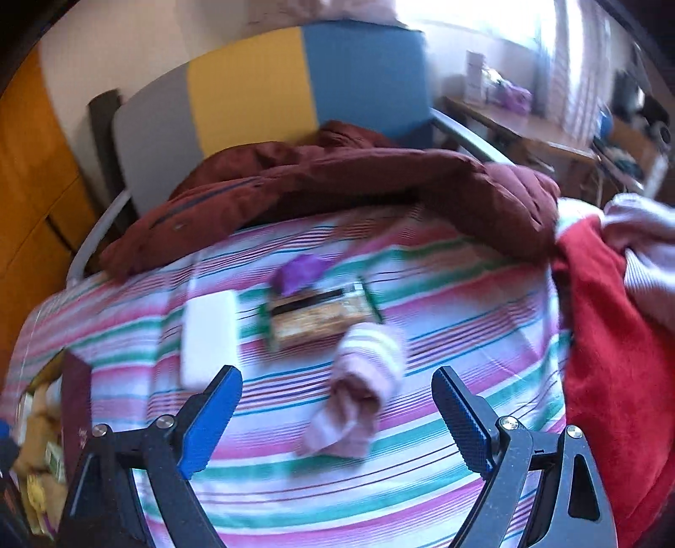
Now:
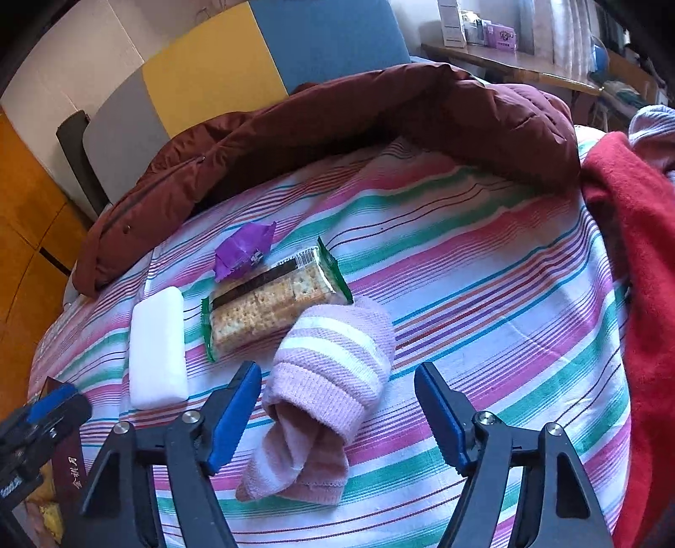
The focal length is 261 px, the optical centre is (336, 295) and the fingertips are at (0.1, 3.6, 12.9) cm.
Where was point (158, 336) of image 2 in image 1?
[216, 329]
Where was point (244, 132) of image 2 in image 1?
[301, 172]
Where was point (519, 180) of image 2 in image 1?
[503, 251]
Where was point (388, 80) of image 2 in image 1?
[425, 163]
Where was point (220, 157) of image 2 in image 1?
[276, 188]
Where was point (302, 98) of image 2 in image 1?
[358, 160]
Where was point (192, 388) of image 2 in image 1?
[246, 373]
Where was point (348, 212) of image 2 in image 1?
[379, 259]
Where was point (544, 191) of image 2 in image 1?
[521, 260]
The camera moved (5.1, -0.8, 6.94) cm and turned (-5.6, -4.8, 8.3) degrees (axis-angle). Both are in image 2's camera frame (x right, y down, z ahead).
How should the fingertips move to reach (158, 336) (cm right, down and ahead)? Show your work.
Same point in image 1: (216, 329)
Lens distortion: too large to triangulate
Depth by eye ≈ 16.5 cm
Right of the camera ≈ -13.8 cm
Down from the camera ≈ 3.1 cm
Offset = (right, down, depth) − fingertips = (-13.8, 3.1, 16.5) − (0.1, 3.6, 12.9) = (-13.9, -0.5, 3.6) cm
Would closing now pinch that exact spot? no
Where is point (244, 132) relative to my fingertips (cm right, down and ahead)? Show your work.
Same point in image 1: (301, 172)
Lens distortion: too large to triangulate
Depth by eye ≈ 21.0 cm
Right of the camera ≈ -9.2 cm
Down from the camera ≈ -16.3 cm
Offset = (right, down, depth) − fingertips = (-9.2, -16.3, 21.0) − (0.1, 3.6, 12.9) = (-9.3, -19.9, 8.1) cm
Would closing now pinch that exact spot? no
